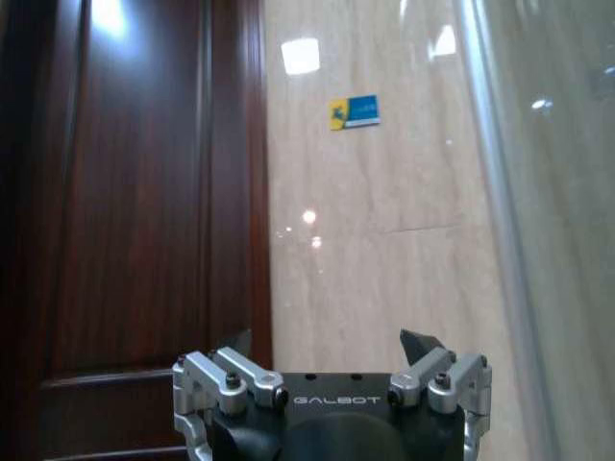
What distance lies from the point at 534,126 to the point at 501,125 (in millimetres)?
64

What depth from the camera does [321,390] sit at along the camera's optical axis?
12.5 centimetres

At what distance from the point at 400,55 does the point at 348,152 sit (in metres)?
0.240

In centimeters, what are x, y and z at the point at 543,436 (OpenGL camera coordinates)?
(42.1, -27.7, -55.7)

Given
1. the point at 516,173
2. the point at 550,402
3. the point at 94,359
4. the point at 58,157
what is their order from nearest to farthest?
1. the point at 550,402
2. the point at 516,173
3. the point at 94,359
4. the point at 58,157

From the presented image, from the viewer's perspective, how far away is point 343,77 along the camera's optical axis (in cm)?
78.2

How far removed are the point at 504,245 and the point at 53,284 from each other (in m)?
1.112

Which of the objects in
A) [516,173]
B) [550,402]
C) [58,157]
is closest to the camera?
[550,402]

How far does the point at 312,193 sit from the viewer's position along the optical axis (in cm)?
72.6

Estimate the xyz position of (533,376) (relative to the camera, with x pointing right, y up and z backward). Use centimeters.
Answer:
(42.2, -20.3, -58.4)

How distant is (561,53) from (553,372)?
51.6 centimetres

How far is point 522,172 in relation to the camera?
66.6 cm

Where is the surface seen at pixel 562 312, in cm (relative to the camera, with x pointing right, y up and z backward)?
(48.8, -11.6, -59.8)

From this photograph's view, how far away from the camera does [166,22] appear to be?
3.167 feet

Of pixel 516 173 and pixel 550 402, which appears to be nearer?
pixel 550 402

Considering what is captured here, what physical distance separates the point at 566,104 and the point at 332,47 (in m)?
0.530

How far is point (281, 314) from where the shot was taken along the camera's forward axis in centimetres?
67.4

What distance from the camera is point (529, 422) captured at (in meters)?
0.578

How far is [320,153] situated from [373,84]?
18.9 centimetres

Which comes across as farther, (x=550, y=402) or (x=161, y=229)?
(x=161, y=229)

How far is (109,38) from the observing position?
965 millimetres

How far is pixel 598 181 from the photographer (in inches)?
24.84

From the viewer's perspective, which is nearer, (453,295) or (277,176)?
(453,295)
